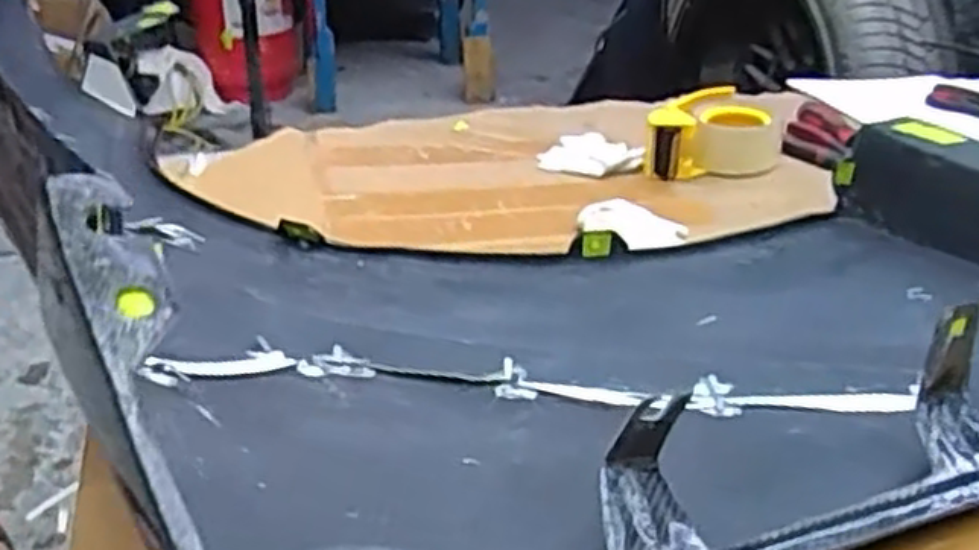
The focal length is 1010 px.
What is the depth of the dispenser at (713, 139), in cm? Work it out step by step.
Opposite edges: (646, 143), (781, 136)
Real size: about 13.7 cm
Size in the image = sqrt((781 - 646)^2 + (143 - 136)^2) = 135 px
Depth = focal length * real size / size in the image = 1010 * 13.7 / 135 = 102.5 cm
